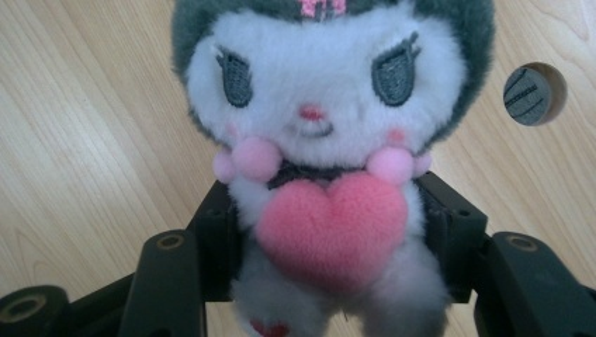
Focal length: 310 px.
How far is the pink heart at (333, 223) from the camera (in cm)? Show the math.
True span ≈ 2.6 cm
Edges: (306, 281), (357, 173)
Span in pixels = √((357 − 306)² + (281 − 173)²) = 119 px
Depth = focal length × true span ÷ span in pixels = 310 × 2.6 ÷ 119 = 6.8 cm
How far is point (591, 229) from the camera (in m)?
0.243
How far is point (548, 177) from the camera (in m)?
0.241
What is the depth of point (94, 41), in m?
0.239
